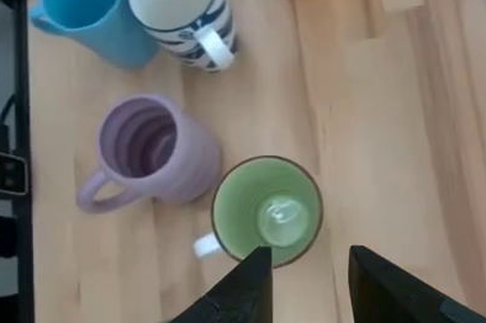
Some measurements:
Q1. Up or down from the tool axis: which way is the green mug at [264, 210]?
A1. down

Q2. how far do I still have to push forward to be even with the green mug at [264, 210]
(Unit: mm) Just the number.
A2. 279

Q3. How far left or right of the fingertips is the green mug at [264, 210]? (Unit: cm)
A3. 2 left

